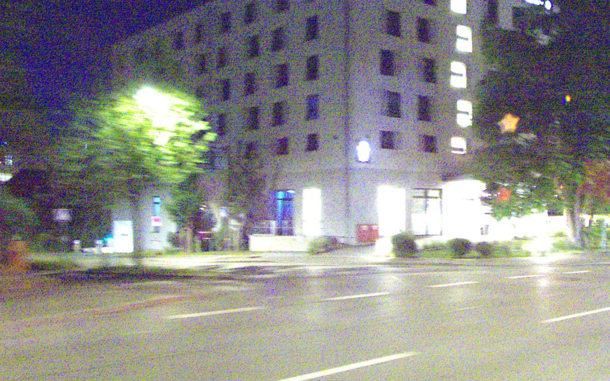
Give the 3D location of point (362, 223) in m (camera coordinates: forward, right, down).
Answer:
(28.21, 3.97, 2.17)

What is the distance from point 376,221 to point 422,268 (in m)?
15.5

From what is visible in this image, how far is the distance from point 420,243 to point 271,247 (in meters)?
10.9

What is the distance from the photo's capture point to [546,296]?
25.7 ft

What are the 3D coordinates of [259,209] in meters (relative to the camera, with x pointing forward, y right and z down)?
(33.46, -3.62, 1.51)

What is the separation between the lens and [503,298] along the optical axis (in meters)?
7.62

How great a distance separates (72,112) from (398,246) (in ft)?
51.0

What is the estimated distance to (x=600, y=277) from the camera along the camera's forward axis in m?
10.6

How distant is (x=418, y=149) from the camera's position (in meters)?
30.8

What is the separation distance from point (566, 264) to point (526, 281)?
18.8ft

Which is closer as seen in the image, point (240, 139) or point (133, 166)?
point (133, 166)

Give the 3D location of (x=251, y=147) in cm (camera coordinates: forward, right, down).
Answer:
(2917, -374, -288)

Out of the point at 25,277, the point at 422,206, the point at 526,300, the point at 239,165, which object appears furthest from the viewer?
the point at 422,206

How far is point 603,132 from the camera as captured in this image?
15.7 metres

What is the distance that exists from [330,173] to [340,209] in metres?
2.62

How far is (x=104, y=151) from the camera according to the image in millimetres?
15912

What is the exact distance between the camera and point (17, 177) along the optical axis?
216ft

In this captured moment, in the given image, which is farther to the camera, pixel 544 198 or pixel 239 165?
pixel 239 165

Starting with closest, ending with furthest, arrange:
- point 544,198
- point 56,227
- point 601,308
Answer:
point 601,308
point 544,198
point 56,227

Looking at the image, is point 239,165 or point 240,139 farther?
point 240,139

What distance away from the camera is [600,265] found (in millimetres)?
13479

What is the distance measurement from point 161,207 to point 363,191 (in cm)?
2209

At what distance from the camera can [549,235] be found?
27.6m
